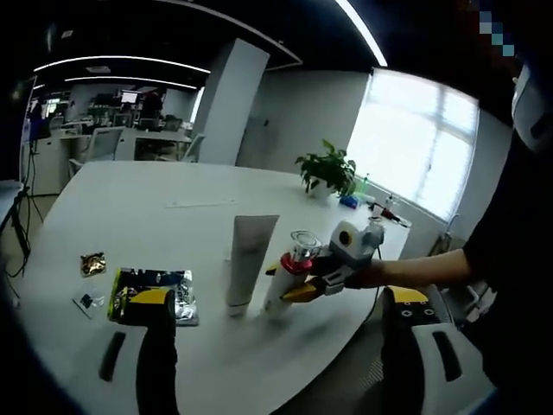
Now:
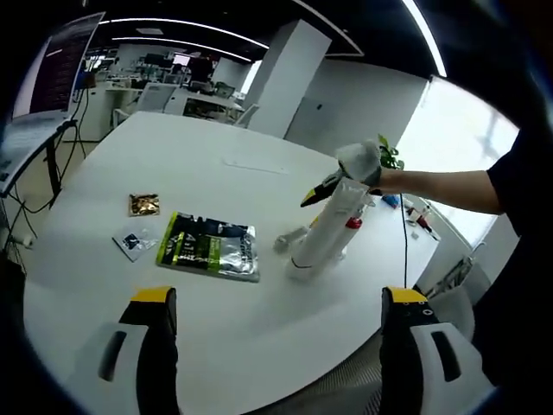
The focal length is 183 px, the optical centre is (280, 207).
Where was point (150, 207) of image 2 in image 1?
[98, 265]
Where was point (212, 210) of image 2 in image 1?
[153, 260]
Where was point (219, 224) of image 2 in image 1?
[158, 273]
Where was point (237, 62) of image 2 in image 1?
[183, 91]
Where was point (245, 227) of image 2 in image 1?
[182, 272]
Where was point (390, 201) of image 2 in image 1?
[349, 203]
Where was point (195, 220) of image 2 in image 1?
[136, 273]
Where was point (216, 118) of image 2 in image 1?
[168, 153]
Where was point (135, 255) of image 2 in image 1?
[91, 313]
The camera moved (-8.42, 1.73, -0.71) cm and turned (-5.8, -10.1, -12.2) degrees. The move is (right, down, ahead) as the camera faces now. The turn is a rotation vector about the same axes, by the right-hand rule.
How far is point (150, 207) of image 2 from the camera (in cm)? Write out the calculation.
Match in image 1: (98, 265)
Lens distortion: too large to triangulate
Depth ≈ 28.0 cm
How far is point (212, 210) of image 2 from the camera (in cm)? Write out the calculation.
Match in image 1: (153, 260)
Lens distortion: too large to triangulate
Depth ≈ 35.3 cm
